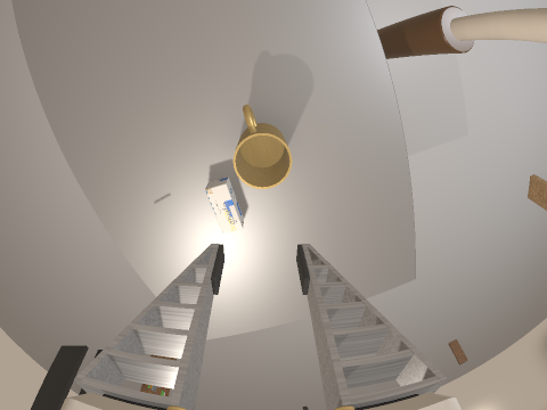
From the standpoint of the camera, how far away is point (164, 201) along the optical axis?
1.454ft

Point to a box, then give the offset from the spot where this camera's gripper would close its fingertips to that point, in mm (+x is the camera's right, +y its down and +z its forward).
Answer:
(225, 205), offset (-72, -23, 288)

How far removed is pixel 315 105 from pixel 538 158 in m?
2.09

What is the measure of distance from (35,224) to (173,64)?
5.786ft

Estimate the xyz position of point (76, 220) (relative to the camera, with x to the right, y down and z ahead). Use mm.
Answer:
(-1179, 93, 1252)

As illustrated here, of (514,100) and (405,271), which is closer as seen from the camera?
(405,271)

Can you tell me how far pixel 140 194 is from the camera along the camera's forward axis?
434 millimetres

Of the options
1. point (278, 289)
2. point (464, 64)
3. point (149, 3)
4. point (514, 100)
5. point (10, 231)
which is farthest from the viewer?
point (10, 231)

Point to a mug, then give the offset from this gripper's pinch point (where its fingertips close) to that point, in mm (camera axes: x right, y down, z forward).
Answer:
[261, 154], offset (-13, -105, 283)

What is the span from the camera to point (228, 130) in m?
0.40

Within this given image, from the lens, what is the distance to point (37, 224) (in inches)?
49.26

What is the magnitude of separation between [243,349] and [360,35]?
6.778 feet

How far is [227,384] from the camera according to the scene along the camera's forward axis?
2125mm

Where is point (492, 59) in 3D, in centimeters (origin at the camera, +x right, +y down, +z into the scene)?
(124.0, -81.0, 93.0)

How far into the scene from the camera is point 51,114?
0.35 meters

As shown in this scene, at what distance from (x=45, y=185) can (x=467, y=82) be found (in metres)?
2.46

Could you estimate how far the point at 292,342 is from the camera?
1793mm

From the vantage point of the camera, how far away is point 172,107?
1.220ft

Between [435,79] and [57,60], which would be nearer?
[57,60]
